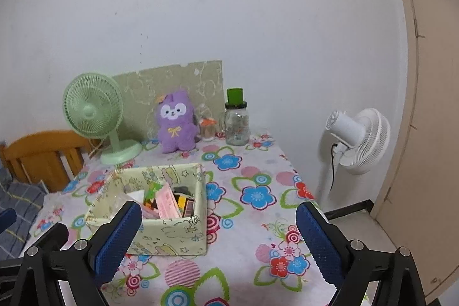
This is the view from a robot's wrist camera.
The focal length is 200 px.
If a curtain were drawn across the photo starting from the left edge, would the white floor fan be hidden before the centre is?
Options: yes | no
no

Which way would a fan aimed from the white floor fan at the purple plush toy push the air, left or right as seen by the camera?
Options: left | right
left

